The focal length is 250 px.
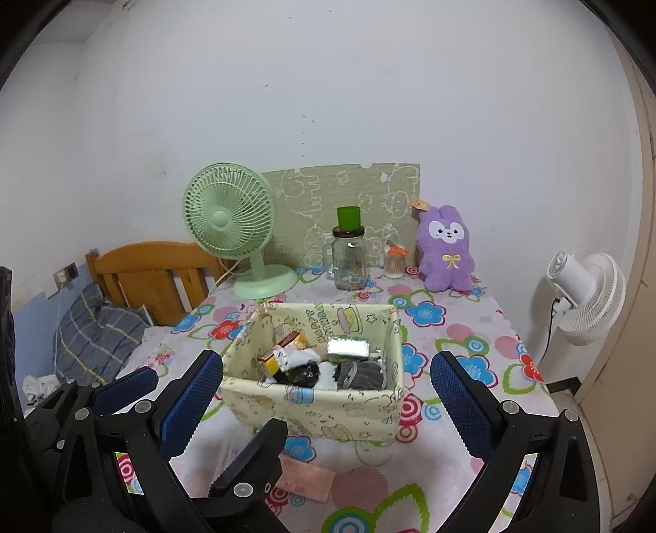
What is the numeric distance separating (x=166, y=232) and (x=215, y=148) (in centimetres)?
35.3

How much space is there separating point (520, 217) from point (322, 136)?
0.597 metres

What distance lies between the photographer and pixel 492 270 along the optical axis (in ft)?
2.077

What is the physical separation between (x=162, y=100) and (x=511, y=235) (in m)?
1.174

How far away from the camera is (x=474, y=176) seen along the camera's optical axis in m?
0.537

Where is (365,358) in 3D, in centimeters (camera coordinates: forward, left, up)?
(28.9, -4.7, -9.2)

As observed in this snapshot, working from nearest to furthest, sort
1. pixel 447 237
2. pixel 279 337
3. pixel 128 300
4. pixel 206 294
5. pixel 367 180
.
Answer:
pixel 279 337, pixel 447 237, pixel 367 180, pixel 206 294, pixel 128 300

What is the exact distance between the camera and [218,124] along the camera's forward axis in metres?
0.576

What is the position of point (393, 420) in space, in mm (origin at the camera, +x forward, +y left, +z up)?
(216, -66, -137)

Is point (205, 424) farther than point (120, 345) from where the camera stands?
No

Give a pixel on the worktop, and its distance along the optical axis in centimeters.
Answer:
(463, 328), 40.5 centimeters

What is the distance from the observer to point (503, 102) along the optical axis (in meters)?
0.419

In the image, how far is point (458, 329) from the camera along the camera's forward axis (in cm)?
40.6

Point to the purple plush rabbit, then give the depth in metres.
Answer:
(447, 250), 0.516 metres

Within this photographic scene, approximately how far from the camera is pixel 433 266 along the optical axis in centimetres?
52.7

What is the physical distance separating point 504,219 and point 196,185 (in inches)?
30.53

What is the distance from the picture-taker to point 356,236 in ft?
1.727

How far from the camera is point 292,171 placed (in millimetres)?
620

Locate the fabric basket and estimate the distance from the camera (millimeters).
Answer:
[312, 406], 217 millimeters
